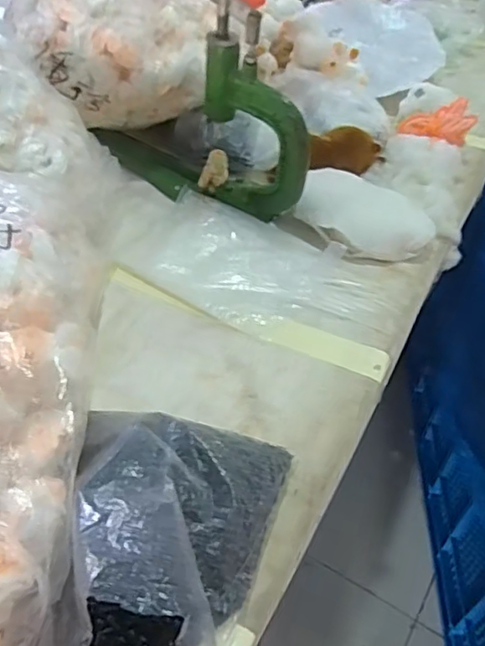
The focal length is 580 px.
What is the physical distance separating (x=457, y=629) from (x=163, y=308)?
838mm

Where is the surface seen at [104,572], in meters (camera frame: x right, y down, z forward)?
(-0.075, 0.135, 0.307)

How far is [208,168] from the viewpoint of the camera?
2.554 feet

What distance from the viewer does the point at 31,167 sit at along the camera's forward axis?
643 mm

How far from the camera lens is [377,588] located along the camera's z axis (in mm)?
1116

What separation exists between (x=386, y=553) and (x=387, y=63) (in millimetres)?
935

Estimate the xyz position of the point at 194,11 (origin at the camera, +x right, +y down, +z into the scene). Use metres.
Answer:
(-0.065, -0.423, 0.823)

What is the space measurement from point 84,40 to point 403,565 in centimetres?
107.3

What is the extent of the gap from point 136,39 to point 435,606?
1.09 m

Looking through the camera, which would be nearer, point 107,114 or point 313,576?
point 107,114

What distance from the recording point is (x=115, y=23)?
2.452ft

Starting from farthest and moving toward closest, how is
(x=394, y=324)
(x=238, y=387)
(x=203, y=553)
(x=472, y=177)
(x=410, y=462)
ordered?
(x=410, y=462) → (x=472, y=177) → (x=394, y=324) → (x=238, y=387) → (x=203, y=553)

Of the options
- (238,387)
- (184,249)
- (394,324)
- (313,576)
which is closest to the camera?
(238,387)

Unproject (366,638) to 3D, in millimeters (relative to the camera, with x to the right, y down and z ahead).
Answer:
(229, 584, 1051)

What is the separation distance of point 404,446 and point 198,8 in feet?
3.19

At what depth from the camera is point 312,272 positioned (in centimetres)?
69.0

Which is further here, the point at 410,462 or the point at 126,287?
the point at 410,462

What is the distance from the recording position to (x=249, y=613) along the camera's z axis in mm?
408

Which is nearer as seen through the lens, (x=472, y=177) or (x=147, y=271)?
(x=147, y=271)

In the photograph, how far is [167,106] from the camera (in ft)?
2.71

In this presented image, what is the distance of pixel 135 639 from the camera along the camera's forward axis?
0.38 meters

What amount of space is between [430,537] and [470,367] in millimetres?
385

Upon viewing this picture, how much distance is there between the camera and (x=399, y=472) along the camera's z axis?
4.241 feet
